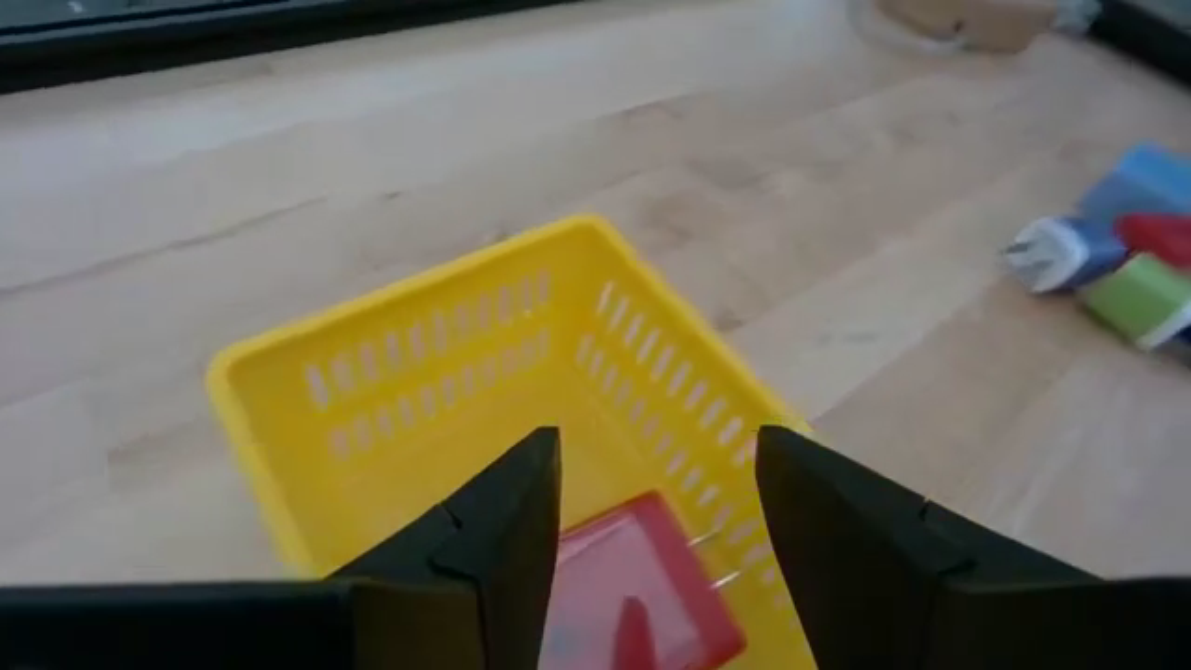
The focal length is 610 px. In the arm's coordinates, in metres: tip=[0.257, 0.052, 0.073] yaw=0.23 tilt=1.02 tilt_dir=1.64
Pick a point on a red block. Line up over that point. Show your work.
Red block: pixel (633, 594)
Where the gripper would land: (590, 542)
Gap right in the picture ~ 0.011 m
Gap up in the picture ~ -0.012 m
Picture right, in the arm's axes = (cos(yaw), sin(yaw)) = (cos(0.23), sin(0.23)) = (0.974, 0.228)
Picture up, in the arm's axes = (-sin(yaw), cos(yaw)) = (-0.228, 0.974)
Move = gap right * picture right + gap up * picture up = 0.011 * (0.974, 0.228) + (-0.012) * (-0.228, 0.974) = (0.013, -0.009) m
New position = tip + move = (0.257, 0.052) + (0.013, -0.009) = (0.270, 0.043) m
Length of the move = sqrt(0.013**2 + (-0.009)**2) = 0.016 m
Lined up already (within 0.02 m)? 0.016 < 0.02, so yes
